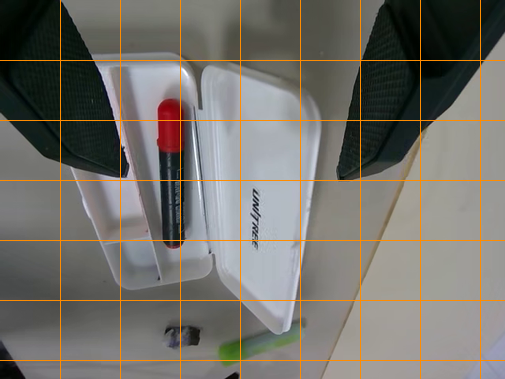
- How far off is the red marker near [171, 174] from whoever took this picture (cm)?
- 21.4 cm
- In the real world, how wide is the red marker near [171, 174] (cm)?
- 1.6 cm
